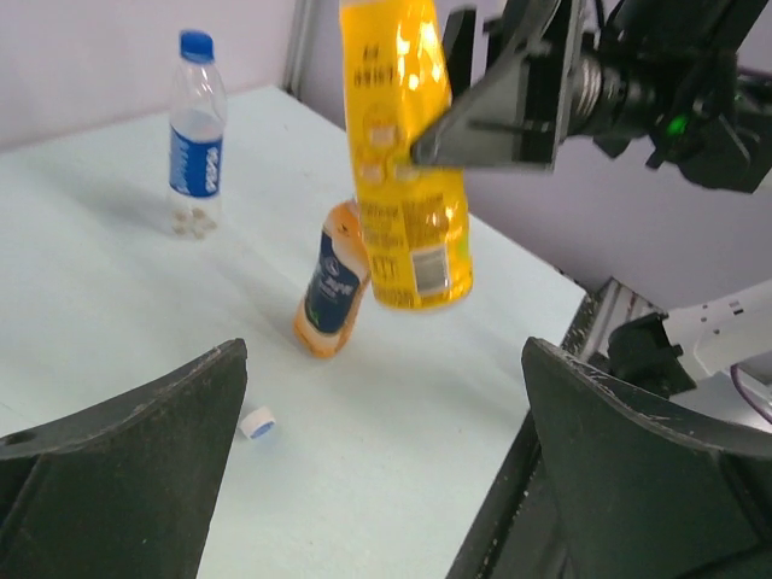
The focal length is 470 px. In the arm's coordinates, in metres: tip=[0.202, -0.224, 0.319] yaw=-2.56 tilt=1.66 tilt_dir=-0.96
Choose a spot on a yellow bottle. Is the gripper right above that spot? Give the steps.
Yellow bottle: pixel (414, 210)
Spot straight below the gripper: below the image
Gap right in the image ≈ 0.025 m
Gap up in the image ≈ 0.121 m
Image right, in the arm's axes = (cos(yaw), sin(yaw)) = (cos(-2.56), sin(-2.56)) = (-0.836, -0.549)
Image up, in the arm's axes = (-sin(yaw), cos(yaw)) = (0.549, -0.836)
Move = gap right × image right + gap up × image up = 0.025 × (-0.836, -0.549) + 0.121 × (0.549, -0.836) = (0.046, -0.115) m
Target = tip + move = (0.202, -0.224) + (0.046, -0.115) = (0.248, -0.339) m
Length of the move = √(0.046² + (-0.115)²) = 0.124 m
Lined up (within 0.02 m)? 0.124 ≥ 0.02, so no
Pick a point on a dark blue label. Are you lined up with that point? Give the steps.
Dark blue label: pixel (194, 162)
Spot straight below the gripper: below the image
Gap right in the image ≈ -0.154 m
Gap up in the image ≈ 0.363 m
Image right, in the arm's axes = (cos(yaw), sin(yaw)) = (cos(-2.56), sin(-2.56)) = (-0.836, -0.549)
Image up, in the arm's axes = (-sin(yaw), cos(yaw)) = (0.549, -0.836)
Move = gap right × image right + gap up × image up = -0.154 × (-0.836, -0.549) + 0.363 × (0.549, -0.836) = (0.328, -0.219) m
Target = tip + move = (0.202, -0.224) + (0.328, -0.219) = (0.530, -0.443) m
Length of the move = √(0.328² + (-0.219)²) = 0.394 m
Lined up (within 0.02 m)? 0.394 ≥ 0.02, so no
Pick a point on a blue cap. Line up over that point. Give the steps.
Blue cap: pixel (197, 45)
Spot straight below the gripper: below the image
Gap right in the image ≈ -0.160 m
Gap up in the image ≈ 0.381 m
Image right, in the arm's axes = (cos(yaw), sin(yaw)) = (cos(-2.56), sin(-2.56)) = (-0.836, -0.549)
Image up, in the arm's axes = (-sin(yaw), cos(yaw)) = (0.549, -0.836)
Move = gap right × image right + gap up × image up = -0.160 × (-0.836, -0.549) + 0.381 × (0.549, -0.836) = (0.343, -0.231) m
Target = tip + move = (0.202, -0.224) + (0.343, -0.231) = (0.545, -0.455) m
Length of the move = √(0.343² + (-0.231)²) = 0.414 m
Already lined up (within 0.02 m)? 0.414 ≥ 0.02, so no
